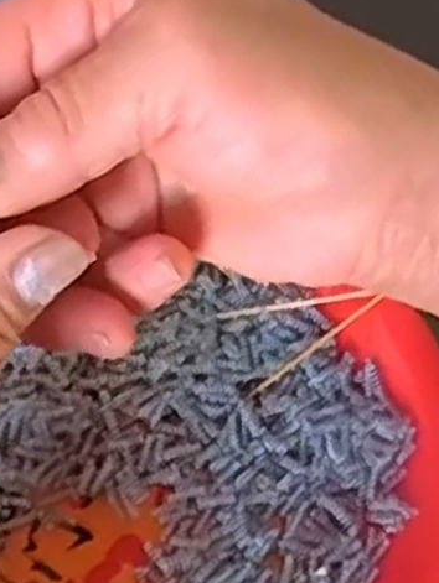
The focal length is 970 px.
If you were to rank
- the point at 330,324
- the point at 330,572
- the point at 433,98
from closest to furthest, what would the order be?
1. the point at 433,98
2. the point at 330,572
3. the point at 330,324

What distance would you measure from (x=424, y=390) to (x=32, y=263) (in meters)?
0.149

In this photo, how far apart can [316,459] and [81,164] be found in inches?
5.49

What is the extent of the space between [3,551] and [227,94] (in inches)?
6.49

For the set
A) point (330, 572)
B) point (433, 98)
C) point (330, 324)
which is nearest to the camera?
point (433, 98)

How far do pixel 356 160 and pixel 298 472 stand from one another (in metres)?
0.127

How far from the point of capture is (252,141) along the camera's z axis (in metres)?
0.204

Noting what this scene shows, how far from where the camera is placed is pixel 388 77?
8.47 inches

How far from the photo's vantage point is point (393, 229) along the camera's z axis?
0.227 m

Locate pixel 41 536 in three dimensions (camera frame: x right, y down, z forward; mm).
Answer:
(-53, 73, 297)

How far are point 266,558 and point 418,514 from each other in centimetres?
4.7

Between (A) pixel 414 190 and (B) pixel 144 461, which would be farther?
(B) pixel 144 461

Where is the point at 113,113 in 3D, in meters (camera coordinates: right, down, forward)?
(-0.022, -0.037, 0.202)

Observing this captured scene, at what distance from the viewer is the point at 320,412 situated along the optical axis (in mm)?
309

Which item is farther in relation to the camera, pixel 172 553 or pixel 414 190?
pixel 172 553

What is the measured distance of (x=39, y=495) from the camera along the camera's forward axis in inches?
11.87

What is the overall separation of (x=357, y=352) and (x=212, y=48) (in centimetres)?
14.8

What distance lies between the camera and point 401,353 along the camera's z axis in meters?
0.312

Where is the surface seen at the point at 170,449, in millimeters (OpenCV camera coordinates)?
(-15, 50, 308)

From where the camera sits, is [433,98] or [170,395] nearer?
[433,98]

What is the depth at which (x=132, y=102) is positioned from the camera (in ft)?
0.659

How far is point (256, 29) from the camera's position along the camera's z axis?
20.1 cm

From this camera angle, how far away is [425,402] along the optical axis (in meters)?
0.302
